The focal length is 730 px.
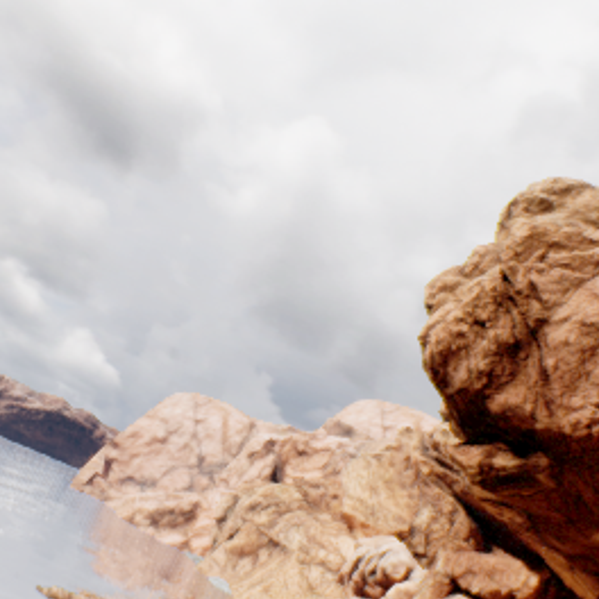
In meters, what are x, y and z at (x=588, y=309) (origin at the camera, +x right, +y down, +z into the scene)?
(14.00, 0.56, 39.48)

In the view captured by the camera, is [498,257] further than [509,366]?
Yes

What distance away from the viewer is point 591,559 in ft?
144

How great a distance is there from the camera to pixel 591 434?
37259mm

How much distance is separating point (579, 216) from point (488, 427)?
1870 centimetres

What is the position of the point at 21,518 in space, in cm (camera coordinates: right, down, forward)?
(-3037, 2388, 7470)

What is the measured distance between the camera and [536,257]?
42.8m

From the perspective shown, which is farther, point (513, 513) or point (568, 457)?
point (513, 513)

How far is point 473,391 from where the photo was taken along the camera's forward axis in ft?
142

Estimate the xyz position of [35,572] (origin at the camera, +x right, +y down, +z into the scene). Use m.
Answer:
(-20.71, 21.34, 53.69)

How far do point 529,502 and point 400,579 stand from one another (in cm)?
4599

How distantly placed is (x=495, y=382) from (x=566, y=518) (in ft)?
25.7

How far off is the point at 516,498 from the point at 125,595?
3560 cm

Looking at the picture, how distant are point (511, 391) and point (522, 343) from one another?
8.70 ft

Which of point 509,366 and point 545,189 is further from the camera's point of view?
point 545,189

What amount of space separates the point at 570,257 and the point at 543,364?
246 inches

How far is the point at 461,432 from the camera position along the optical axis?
47082 millimetres

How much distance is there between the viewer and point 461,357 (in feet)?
145

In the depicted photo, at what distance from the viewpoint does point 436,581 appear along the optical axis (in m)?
74.0

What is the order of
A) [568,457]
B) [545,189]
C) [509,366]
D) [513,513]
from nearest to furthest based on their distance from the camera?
[568,457]
[509,366]
[513,513]
[545,189]

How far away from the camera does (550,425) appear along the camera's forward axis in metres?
39.1

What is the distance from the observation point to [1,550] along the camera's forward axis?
55.8m

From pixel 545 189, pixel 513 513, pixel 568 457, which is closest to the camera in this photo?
pixel 568 457
